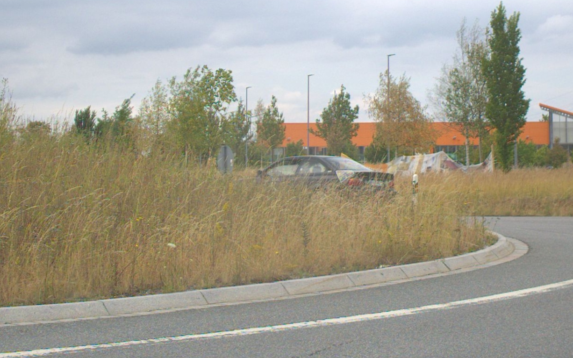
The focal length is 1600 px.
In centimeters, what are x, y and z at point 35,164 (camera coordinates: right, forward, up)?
(-303, 1931, 17)

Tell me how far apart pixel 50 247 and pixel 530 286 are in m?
4.50

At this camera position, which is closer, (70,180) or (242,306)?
(242,306)

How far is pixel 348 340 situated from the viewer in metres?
10.8

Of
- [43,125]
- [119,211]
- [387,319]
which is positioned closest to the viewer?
[387,319]

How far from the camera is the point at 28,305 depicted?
12.2 meters

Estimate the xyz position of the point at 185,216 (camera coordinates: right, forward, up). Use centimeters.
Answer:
(-109, 1741, -40)

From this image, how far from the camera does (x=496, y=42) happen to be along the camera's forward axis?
6586 cm

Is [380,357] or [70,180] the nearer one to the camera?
[380,357]

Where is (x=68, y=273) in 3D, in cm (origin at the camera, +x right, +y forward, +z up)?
(-175, 1291, -75)

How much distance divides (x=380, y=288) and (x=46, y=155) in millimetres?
6623

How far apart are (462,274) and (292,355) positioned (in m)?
5.98

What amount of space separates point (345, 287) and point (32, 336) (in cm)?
398

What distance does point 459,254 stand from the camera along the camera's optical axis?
56.9 ft

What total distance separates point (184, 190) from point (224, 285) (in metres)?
5.74

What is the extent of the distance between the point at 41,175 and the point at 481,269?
5.20 meters

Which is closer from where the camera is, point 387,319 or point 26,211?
point 387,319

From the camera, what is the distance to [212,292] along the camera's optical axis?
1302cm

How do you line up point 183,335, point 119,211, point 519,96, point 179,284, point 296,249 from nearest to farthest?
point 183,335
point 179,284
point 296,249
point 119,211
point 519,96

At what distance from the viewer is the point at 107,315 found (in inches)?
480

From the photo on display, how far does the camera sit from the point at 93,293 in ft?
41.7

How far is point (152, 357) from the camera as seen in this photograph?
1003 centimetres

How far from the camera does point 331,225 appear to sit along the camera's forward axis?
17974 mm
